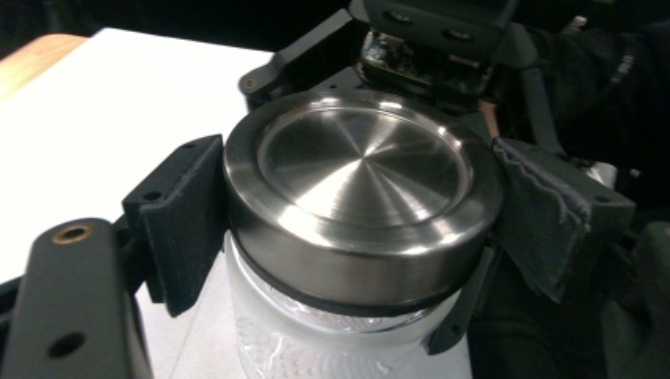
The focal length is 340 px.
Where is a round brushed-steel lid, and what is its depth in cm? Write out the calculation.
Location: (365, 180)
Endpoints: (231, 202), (500, 202)
Size in the image = 500 − 231 = 269 px
Physical size ≈ 6.1 cm
Depth = focal length × physical size / size in the image = 340 × 6.1 / 269 = 7.7 cm
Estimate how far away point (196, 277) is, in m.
0.08
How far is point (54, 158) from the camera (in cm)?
34.2
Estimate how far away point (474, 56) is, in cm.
10.7
